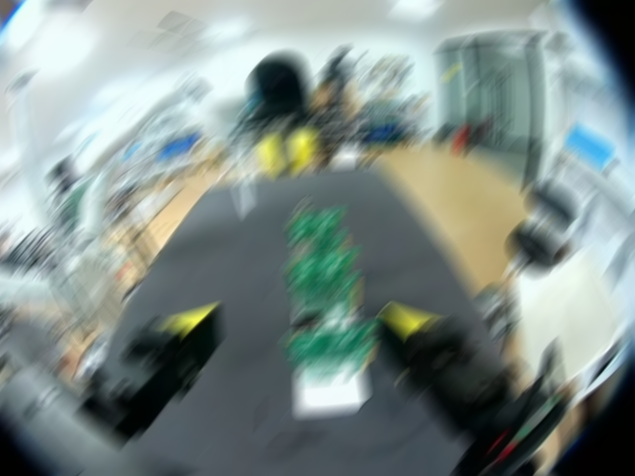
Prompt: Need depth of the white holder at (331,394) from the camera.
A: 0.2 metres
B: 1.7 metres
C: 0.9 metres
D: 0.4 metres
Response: A

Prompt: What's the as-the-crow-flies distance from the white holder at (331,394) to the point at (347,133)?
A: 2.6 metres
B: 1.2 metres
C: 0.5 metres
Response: A

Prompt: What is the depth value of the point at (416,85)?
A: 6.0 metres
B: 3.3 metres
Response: B

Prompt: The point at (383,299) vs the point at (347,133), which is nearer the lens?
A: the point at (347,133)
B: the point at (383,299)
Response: B

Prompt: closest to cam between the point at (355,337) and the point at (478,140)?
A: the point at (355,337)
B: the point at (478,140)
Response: A

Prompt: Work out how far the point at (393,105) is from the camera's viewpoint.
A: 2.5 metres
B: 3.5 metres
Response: B

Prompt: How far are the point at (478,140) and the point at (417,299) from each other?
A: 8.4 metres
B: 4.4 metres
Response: B

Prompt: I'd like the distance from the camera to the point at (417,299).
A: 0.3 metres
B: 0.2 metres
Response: A

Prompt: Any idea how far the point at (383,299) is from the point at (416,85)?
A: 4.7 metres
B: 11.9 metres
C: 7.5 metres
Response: A

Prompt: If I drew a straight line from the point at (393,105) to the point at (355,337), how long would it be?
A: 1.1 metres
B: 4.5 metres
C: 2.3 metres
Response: B

